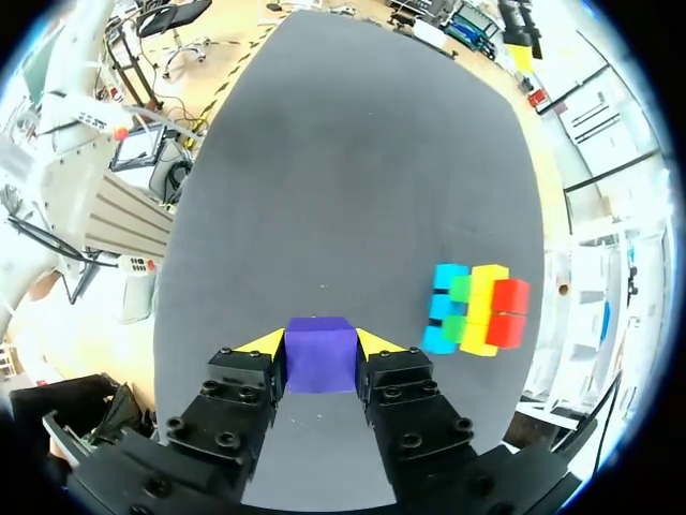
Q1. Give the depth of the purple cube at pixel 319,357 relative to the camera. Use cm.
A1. Maybe 9.8 cm.

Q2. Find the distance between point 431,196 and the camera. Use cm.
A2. Estimated at 26.9 cm.

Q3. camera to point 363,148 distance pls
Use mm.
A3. I'd estimate 258 mm.

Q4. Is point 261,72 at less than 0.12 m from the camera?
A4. Nope

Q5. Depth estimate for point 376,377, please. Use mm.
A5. Somewhere near 71 mm.

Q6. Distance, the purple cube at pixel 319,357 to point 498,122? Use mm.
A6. Best guess: 571 mm.

